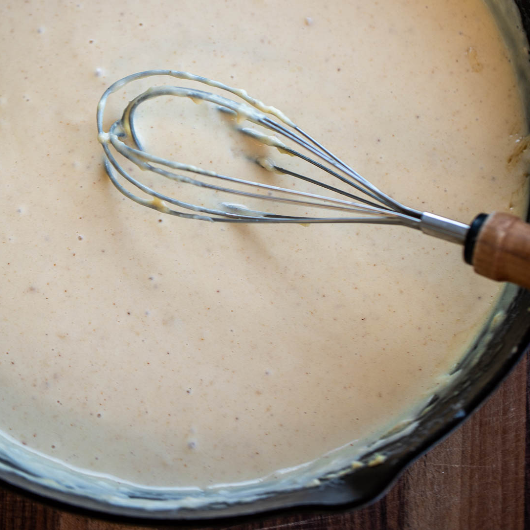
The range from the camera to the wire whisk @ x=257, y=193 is 17.4in.
